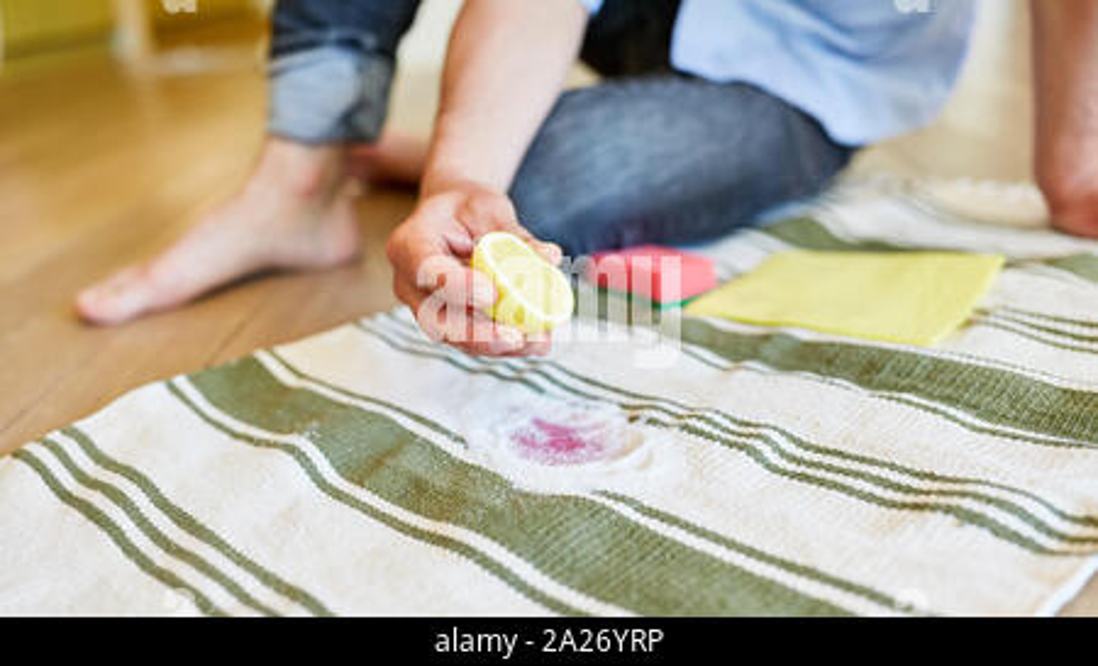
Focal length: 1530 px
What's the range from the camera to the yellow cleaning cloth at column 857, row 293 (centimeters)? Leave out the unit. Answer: 97.6
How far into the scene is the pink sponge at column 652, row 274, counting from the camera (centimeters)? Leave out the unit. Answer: 101.9
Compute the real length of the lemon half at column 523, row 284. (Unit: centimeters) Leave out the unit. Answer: 5.9
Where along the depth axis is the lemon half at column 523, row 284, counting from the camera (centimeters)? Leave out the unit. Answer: 77.8
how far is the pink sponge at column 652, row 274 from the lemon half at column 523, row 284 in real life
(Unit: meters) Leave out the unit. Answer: 0.255
